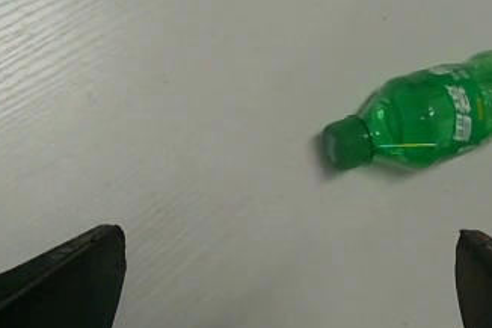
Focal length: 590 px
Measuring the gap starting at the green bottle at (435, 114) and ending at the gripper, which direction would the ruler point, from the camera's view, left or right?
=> left
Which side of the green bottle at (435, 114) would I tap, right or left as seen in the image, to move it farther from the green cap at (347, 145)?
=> left
